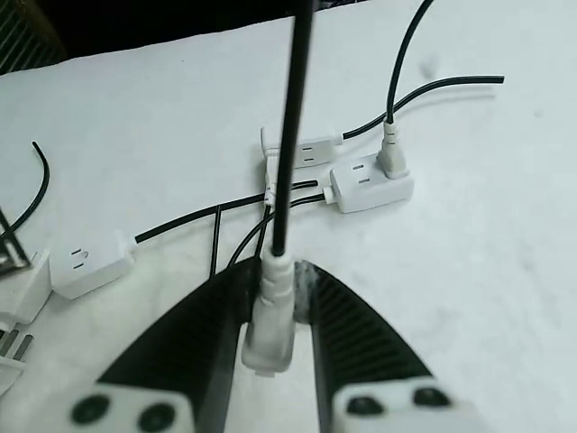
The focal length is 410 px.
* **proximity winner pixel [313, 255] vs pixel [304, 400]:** pixel [304, 400]
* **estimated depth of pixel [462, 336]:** 20.8cm
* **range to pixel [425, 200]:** 25.8cm
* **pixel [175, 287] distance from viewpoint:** 26.4cm
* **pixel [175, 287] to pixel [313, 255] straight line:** 9.1cm
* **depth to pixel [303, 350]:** 22.2cm
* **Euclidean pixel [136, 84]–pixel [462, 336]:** 36.6cm
